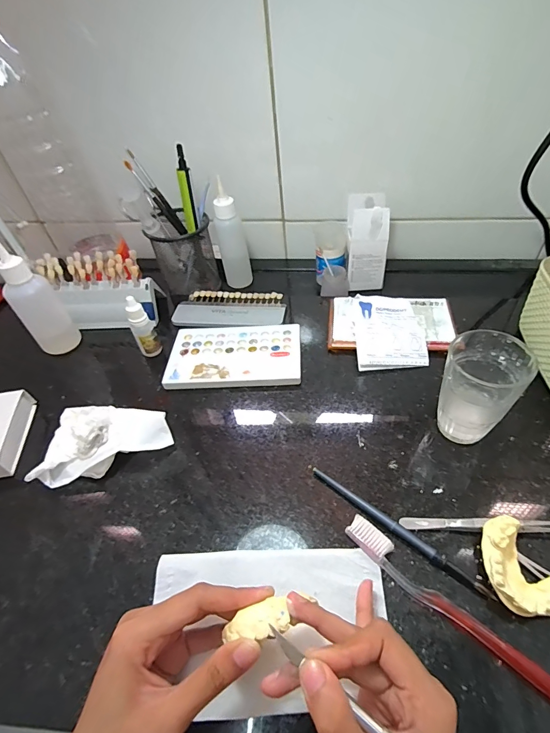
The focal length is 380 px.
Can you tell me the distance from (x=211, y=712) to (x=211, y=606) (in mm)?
80

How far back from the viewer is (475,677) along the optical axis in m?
0.22

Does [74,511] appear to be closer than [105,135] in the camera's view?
Yes

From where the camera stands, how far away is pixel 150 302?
519 mm

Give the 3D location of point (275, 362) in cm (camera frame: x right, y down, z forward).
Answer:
(0.1, -0.3, 43.9)

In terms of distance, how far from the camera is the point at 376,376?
42.0 cm

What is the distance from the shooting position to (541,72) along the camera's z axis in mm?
578

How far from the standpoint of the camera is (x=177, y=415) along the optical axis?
0.41 metres

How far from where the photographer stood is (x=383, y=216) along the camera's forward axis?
49.9cm

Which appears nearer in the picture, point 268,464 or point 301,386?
point 268,464

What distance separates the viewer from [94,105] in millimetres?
632

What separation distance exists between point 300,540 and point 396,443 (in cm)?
13.2

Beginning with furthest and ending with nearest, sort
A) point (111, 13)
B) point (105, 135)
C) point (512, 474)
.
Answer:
point (105, 135)
point (111, 13)
point (512, 474)

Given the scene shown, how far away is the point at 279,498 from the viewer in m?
0.33

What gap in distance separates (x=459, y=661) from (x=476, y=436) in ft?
0.58

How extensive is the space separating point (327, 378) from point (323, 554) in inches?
7.78

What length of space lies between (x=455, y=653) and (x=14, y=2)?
0.81m

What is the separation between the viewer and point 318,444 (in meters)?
0.37

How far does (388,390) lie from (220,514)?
0.22 m

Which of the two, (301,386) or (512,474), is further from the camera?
(301,386)

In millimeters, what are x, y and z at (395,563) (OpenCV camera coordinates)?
(95, 155, 275)

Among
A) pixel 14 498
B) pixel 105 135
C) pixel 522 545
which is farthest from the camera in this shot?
pixel 105 135

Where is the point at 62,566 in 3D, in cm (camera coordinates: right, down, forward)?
(-17.3, 16.4, 30.5)
